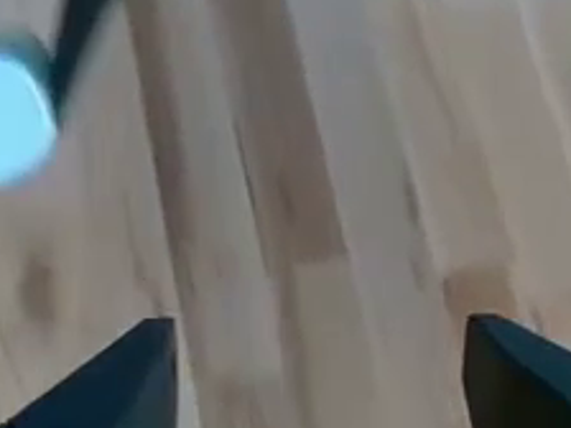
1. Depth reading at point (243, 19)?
Around 44.4 centimetres.
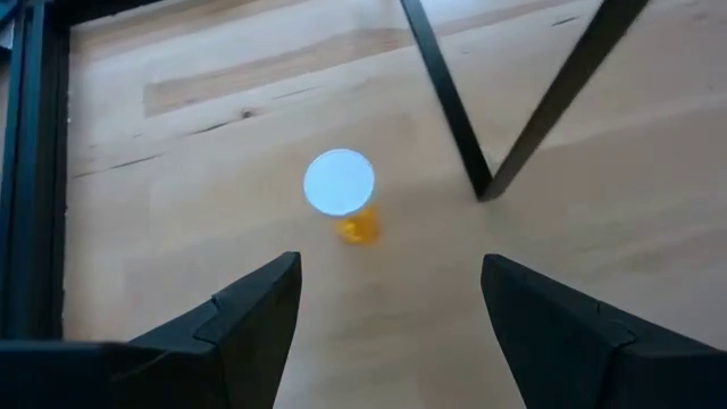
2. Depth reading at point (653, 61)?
Around 20.8 centimetres.
